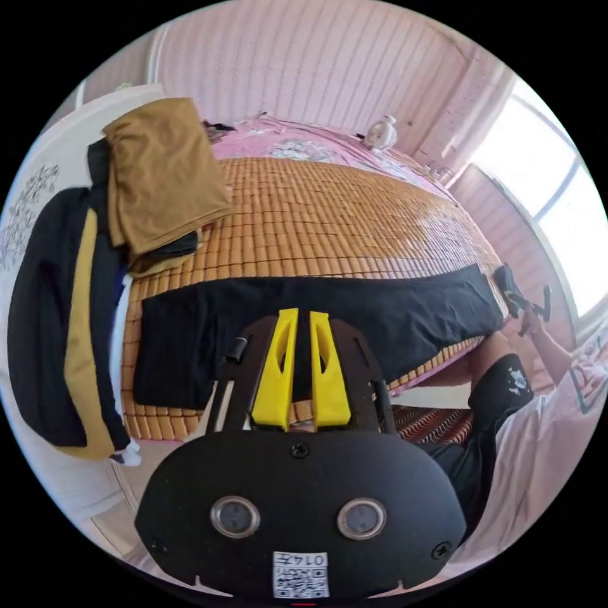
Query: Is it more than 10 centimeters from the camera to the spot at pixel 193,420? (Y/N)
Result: Y
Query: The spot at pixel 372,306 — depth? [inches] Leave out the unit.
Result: 13.1
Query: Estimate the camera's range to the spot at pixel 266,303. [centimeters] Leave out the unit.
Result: 27.6
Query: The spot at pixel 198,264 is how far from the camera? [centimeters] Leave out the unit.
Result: 30.4
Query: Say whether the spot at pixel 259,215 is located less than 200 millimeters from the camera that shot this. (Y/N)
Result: N
